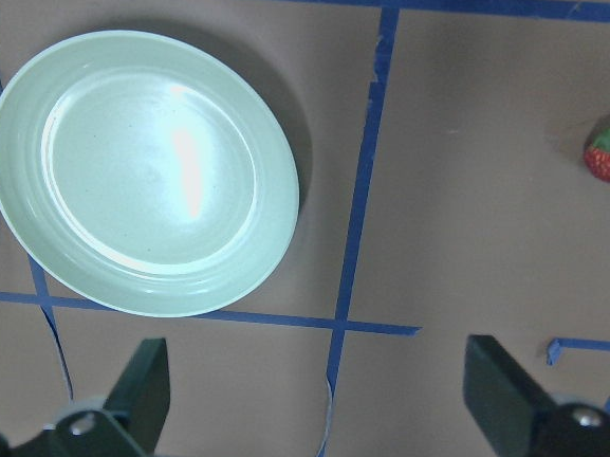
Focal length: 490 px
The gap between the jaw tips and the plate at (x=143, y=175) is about 20.9cm.
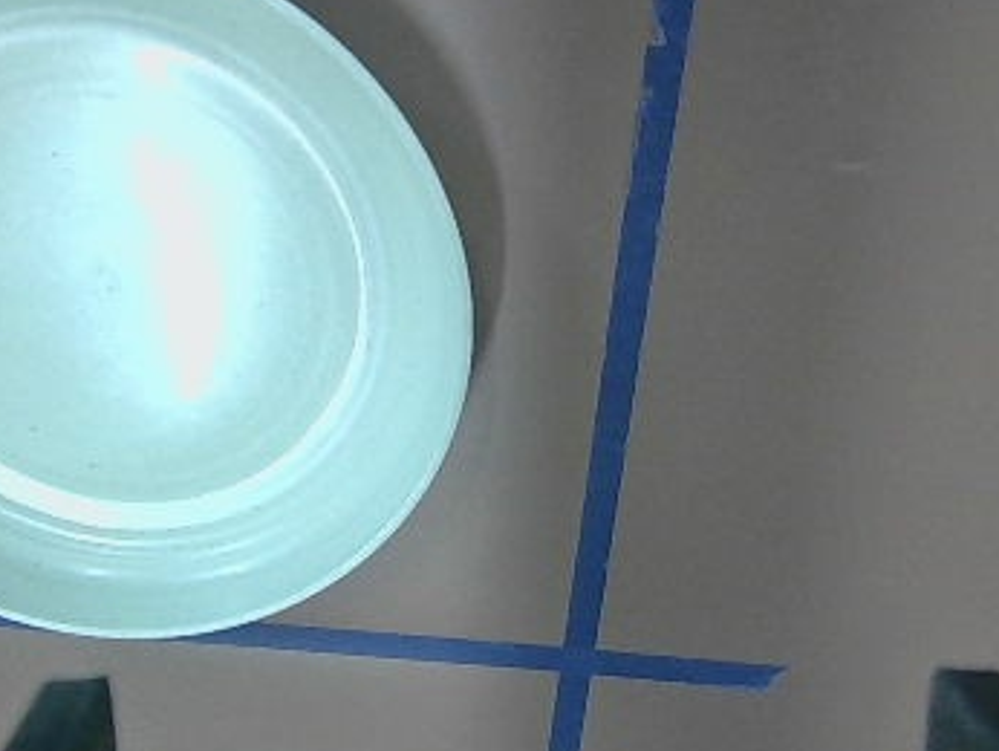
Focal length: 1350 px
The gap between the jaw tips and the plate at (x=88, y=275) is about 23.0cm.
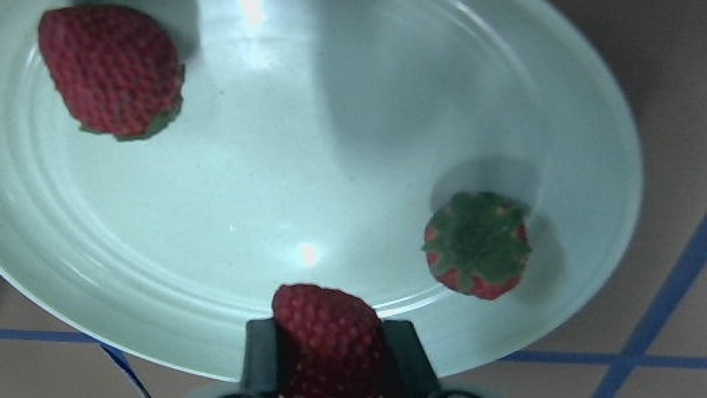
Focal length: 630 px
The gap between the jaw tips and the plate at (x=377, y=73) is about 7.2cm.
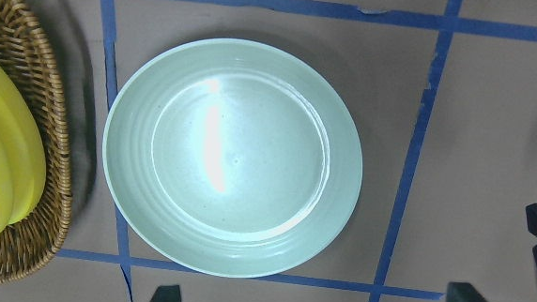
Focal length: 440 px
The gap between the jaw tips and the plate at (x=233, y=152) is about 20.3cm.
